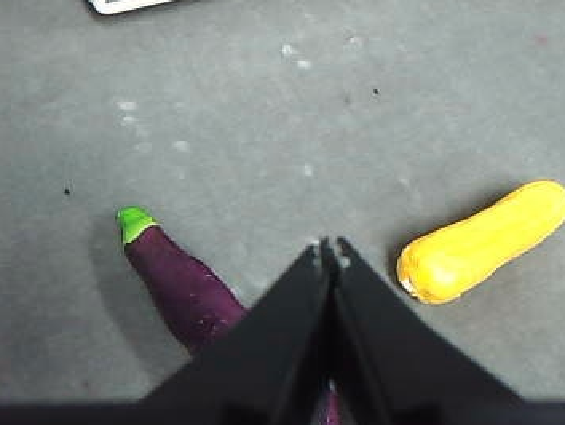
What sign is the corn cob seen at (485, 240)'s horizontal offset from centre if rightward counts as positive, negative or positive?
positive
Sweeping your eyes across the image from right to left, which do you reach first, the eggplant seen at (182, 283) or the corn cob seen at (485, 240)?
the corn cob
